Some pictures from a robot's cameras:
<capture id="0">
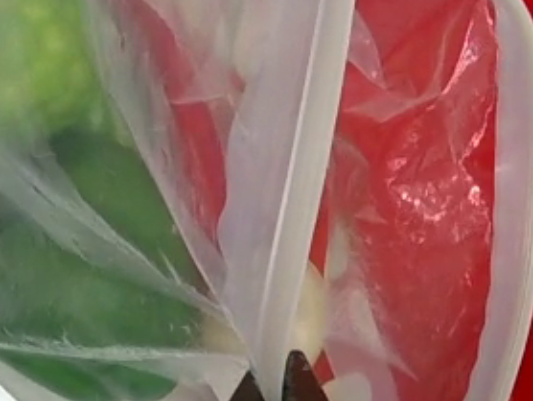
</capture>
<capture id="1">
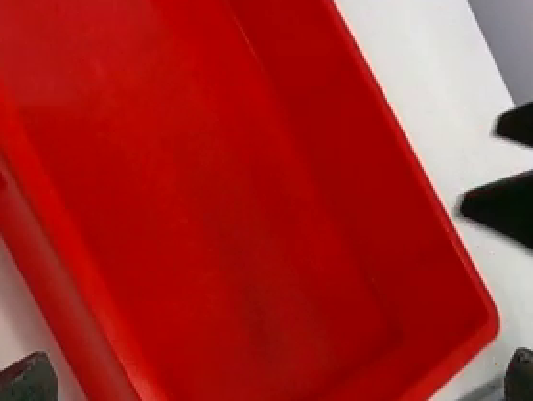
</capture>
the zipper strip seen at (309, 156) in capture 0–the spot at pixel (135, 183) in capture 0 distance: 0.086 m
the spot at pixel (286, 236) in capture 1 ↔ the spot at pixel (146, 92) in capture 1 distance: 0.136 m
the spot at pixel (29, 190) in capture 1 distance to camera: 0.335 m
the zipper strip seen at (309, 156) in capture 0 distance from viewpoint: 0.101 m
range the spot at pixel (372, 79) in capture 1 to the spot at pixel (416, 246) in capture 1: 0.123 m
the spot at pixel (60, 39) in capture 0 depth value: 0.188 m
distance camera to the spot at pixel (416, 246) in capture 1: 0.538 m
